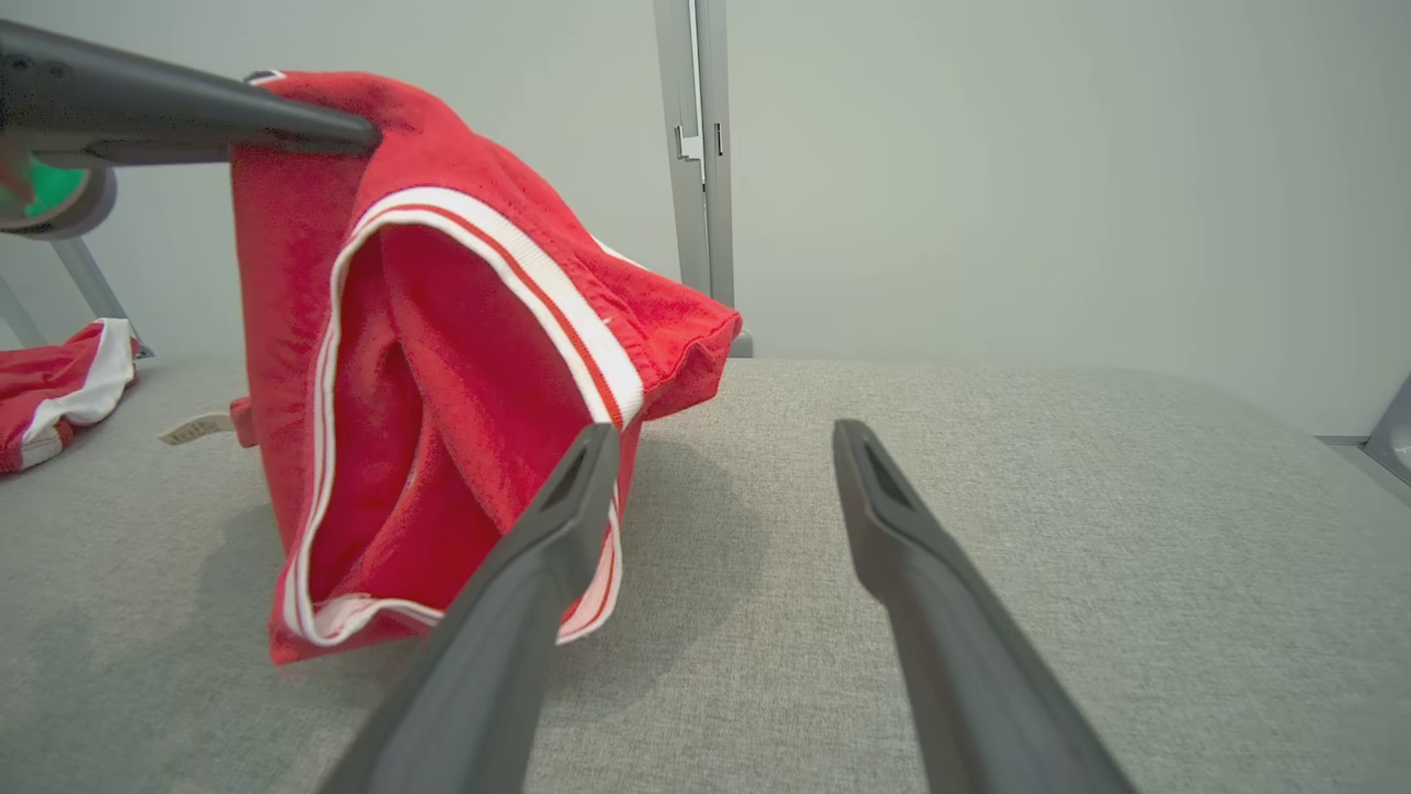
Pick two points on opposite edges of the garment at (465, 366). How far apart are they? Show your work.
Actual size ≈ 14.3 cm
Opposite edges: (248, 367), (722, 365)
Apparent size = √((722 - 248)² + (367 - 365)²) = 474 px
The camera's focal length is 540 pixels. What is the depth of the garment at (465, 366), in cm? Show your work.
Depth = focal length · actual size / apparent size = 540 · 14.3 / 474 = 16.3 cm
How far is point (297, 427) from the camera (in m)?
0.16
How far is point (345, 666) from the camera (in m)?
0.20
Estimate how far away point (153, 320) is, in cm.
84.9
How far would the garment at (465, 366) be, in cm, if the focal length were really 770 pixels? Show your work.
Depth = focal length · actual size / apparent size = 770 · 14.3 / 474 = 23.2 cm
